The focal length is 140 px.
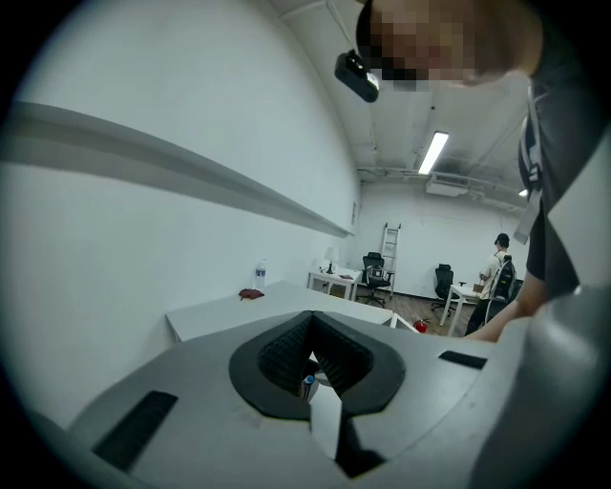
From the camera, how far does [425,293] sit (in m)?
3.12

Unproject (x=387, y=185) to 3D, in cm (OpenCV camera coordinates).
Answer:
(235.3, -171.0, 373.4)

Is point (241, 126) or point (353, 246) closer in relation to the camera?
point (241, 126)

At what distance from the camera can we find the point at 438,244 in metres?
3.08

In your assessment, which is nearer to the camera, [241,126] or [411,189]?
[241,126]

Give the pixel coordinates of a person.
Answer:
(495, 277)

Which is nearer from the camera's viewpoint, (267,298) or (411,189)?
(267,298)

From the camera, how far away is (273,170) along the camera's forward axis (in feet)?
2.51

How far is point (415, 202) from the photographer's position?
338.7cm

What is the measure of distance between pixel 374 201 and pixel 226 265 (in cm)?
417.2

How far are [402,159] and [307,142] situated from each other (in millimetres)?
2806

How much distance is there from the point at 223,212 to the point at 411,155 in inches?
138.46

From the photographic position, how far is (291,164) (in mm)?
904

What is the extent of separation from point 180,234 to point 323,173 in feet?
4.30

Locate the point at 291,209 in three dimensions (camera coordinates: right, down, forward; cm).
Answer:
(-13.3, -30.5, 124.9)

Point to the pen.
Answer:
[307, 382]

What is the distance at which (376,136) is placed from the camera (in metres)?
2.09

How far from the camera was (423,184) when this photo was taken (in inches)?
129.86

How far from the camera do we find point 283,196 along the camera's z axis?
90.2cm
